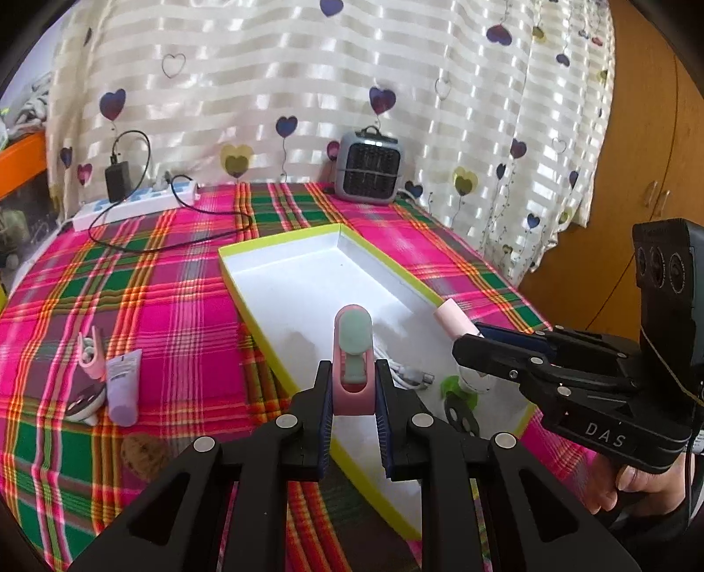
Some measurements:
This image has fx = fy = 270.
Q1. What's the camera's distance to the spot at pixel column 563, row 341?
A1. 13.0 centimetres

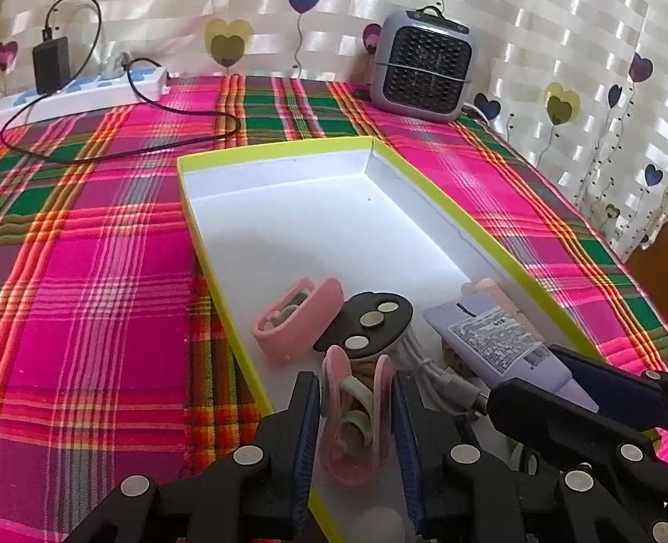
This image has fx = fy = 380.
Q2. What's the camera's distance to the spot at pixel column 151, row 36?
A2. 38.4 centimetres

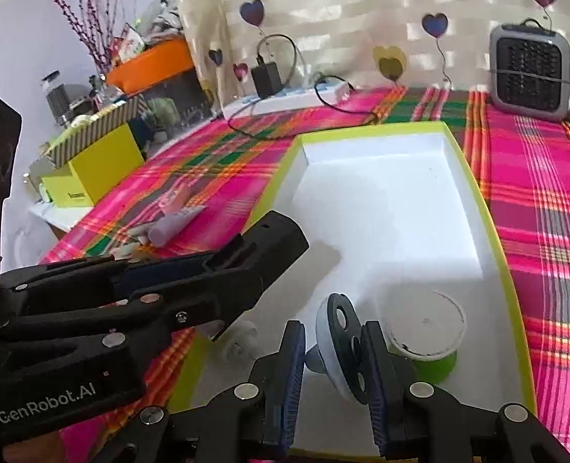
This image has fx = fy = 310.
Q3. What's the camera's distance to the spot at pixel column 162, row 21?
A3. 52.1 centimetres

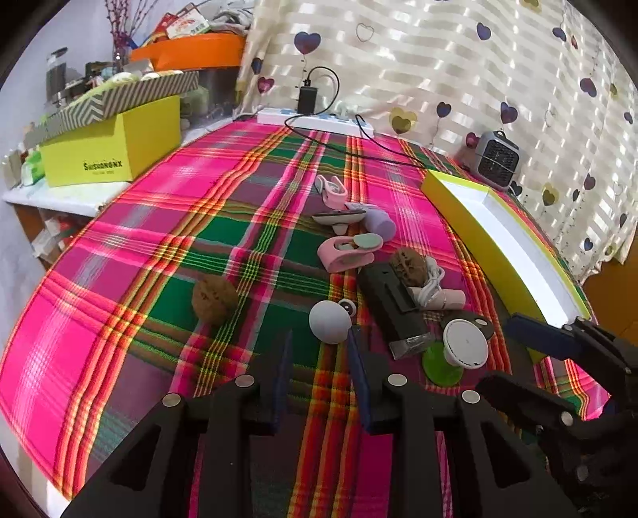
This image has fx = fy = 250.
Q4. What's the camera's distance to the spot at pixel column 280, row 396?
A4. 7.6 centimetres

